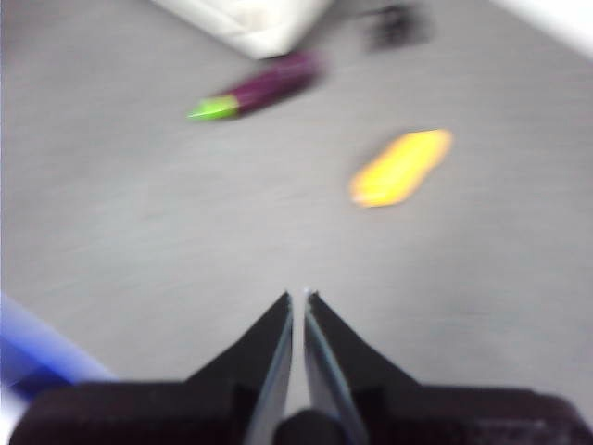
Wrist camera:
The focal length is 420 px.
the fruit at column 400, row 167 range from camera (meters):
0.478
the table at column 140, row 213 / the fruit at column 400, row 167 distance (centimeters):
29.0
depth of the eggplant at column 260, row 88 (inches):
19.5
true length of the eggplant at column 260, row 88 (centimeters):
15.6
